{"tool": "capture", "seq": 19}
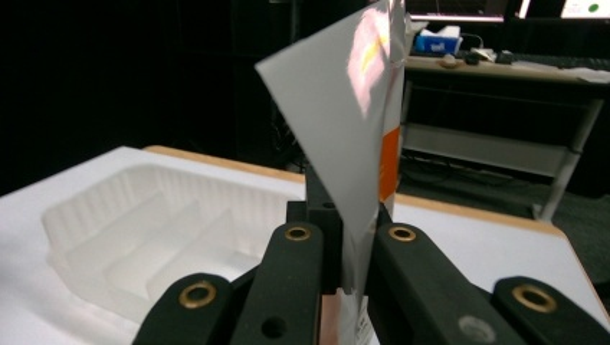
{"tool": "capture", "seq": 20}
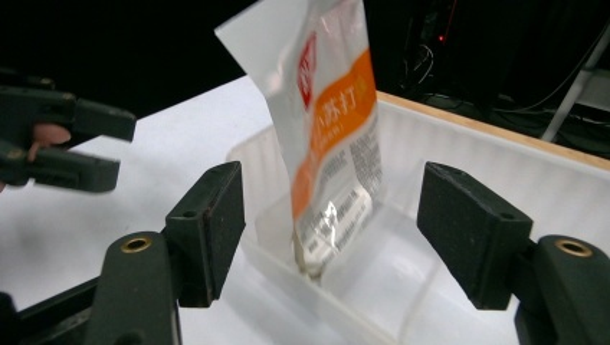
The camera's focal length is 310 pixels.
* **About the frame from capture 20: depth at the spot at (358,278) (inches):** 9.1
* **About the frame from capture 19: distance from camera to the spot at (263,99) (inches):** 66.5
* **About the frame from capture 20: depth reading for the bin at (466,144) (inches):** 8.9
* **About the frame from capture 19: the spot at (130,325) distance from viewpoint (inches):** 11.5
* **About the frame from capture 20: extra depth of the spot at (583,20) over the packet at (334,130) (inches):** 48.0
